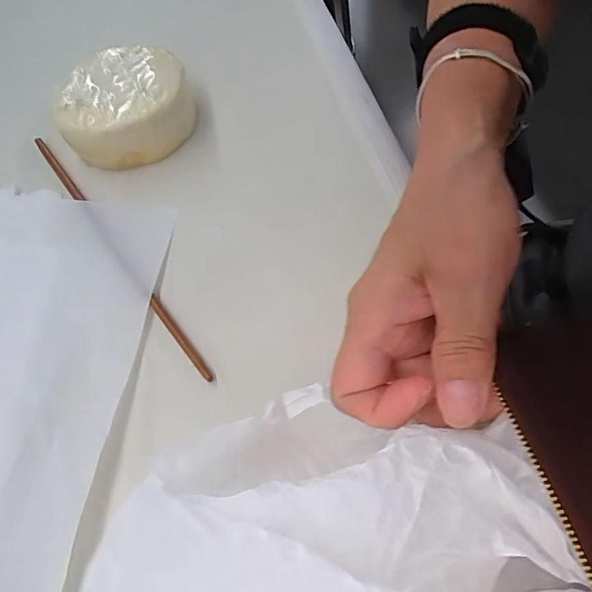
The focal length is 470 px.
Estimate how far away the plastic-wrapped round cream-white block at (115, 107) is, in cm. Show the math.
Endpoints: (52, 107), (195, 107)
Real size ≈ 10.4 cm
Size in pixels = 195 - 52 = 143 px
Distance = focal length × real size / size in pixels = 470 × 10.4 / 143 = 34.2 cm
